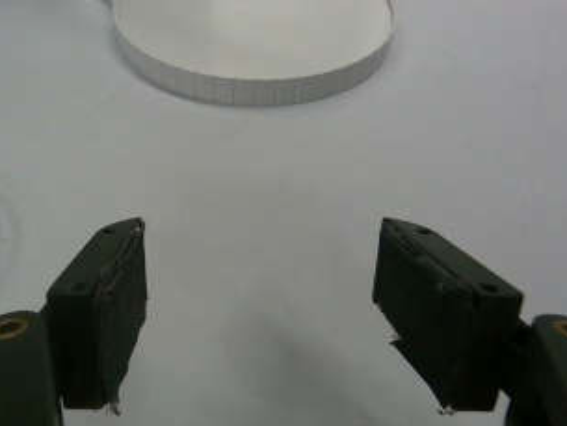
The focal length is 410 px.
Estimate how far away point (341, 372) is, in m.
0.13
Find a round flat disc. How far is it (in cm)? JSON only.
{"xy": [255, 47], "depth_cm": 21.8}
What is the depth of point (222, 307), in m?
0.14
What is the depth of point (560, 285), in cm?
14.9
